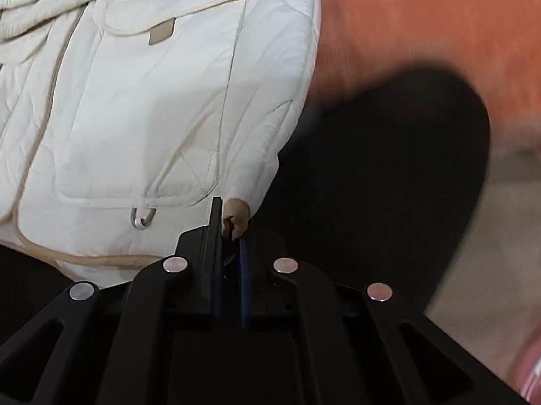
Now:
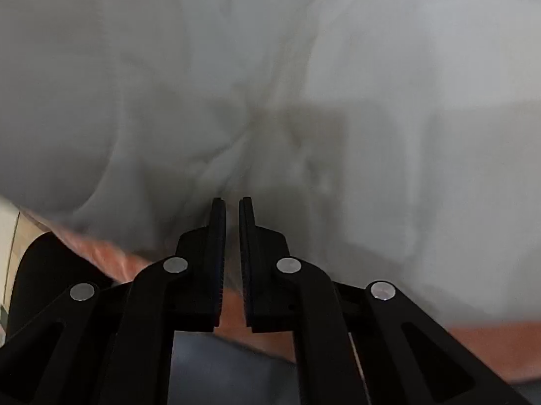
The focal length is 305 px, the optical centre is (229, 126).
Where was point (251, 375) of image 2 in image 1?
hidden
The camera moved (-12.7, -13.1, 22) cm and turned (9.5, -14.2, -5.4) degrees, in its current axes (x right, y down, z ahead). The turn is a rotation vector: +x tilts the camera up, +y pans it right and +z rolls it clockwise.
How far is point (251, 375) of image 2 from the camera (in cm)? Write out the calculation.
In image 1: hidden, so can't triangulate
Depth by eye: about 15.5 cm
